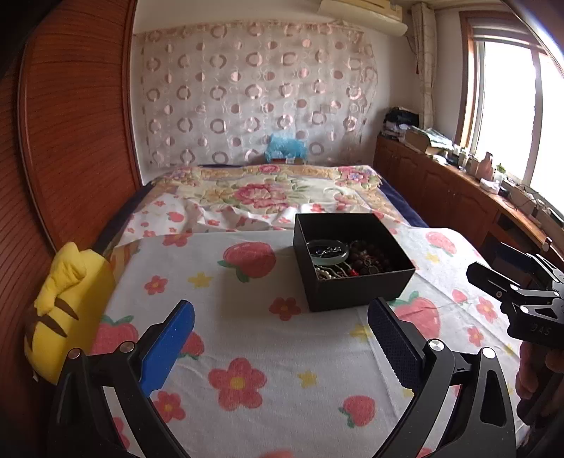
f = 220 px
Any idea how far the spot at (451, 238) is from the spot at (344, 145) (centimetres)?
roughly 186.3 cm

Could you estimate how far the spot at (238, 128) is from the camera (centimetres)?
roughly 179.2 cm

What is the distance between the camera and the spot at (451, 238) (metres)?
roughly 0.375 m

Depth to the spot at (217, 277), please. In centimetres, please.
roughly 27.7 cm

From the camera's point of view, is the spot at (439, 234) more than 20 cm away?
yes

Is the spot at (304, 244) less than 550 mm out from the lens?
yes

